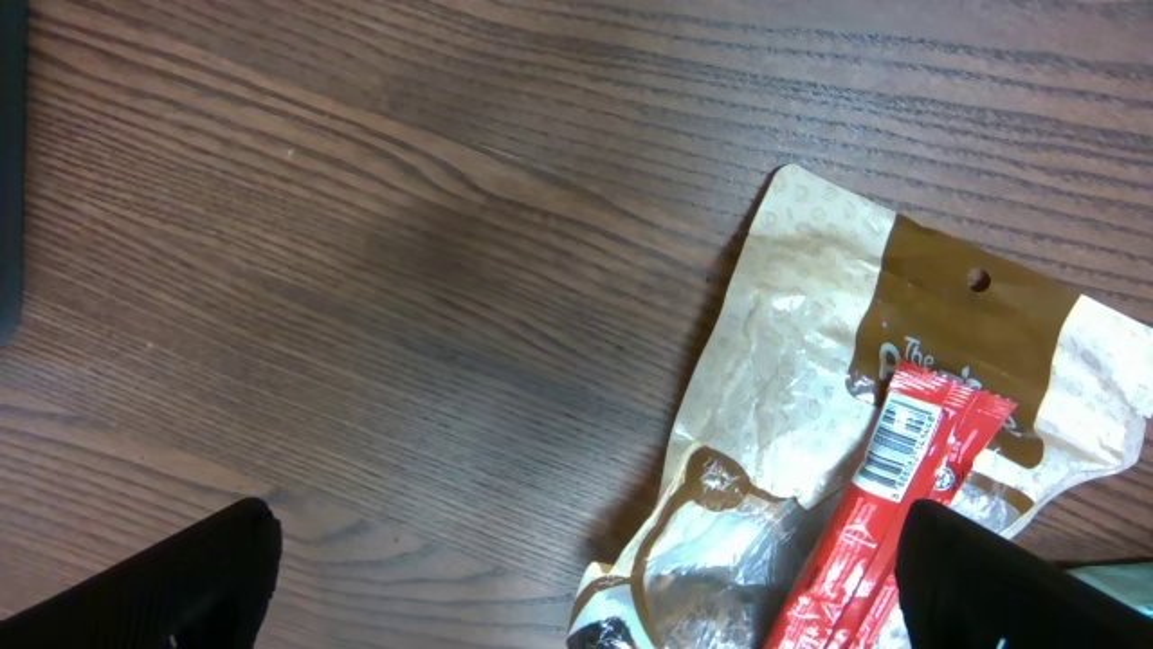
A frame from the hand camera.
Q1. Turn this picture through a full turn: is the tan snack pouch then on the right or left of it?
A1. right

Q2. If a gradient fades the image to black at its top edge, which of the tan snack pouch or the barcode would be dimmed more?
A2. the tan snack pouch

